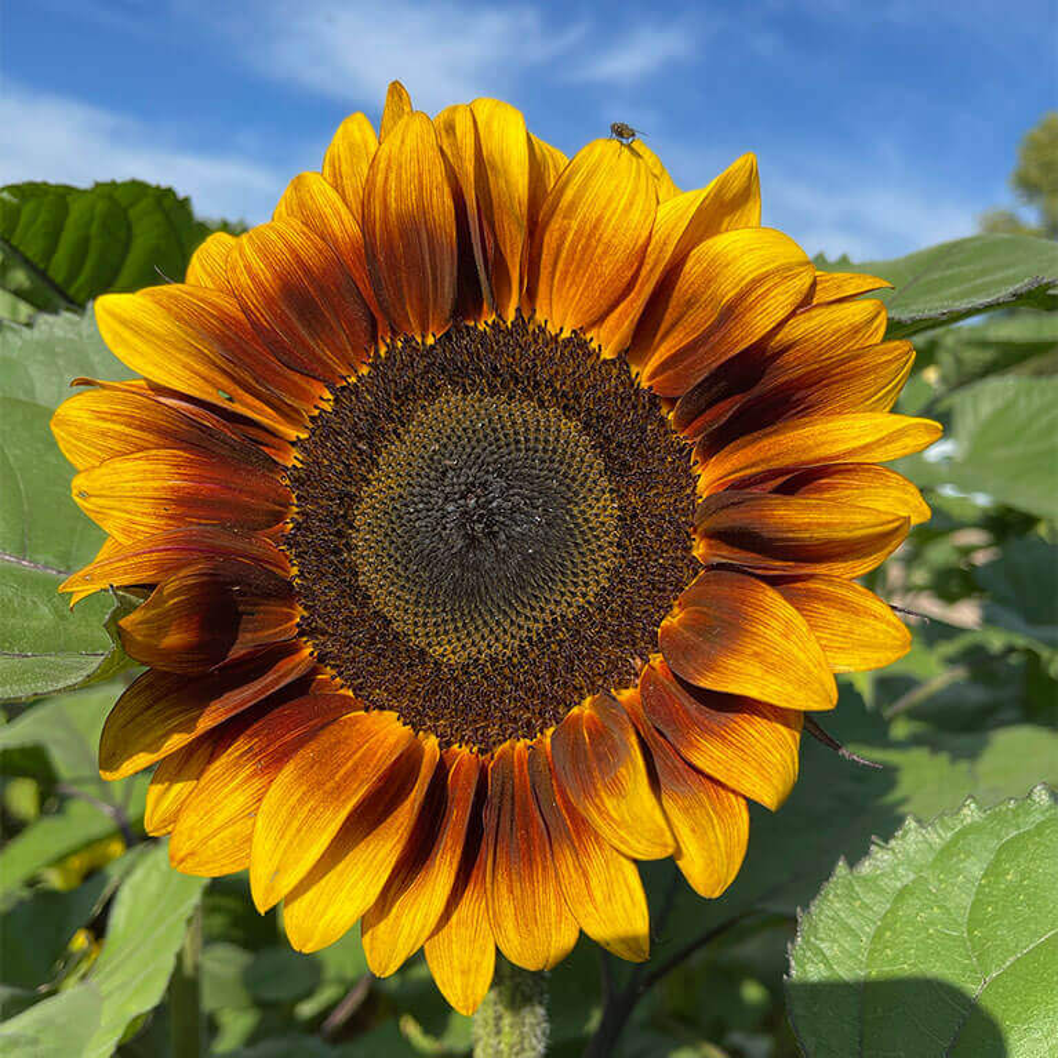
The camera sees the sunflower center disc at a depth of 27.2 cm.
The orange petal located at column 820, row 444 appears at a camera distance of 24.8 cm.
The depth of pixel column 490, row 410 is 27.6 cm.
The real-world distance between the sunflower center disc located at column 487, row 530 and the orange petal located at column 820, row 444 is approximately 5.8 cm.
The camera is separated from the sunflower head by 27.3 cm.
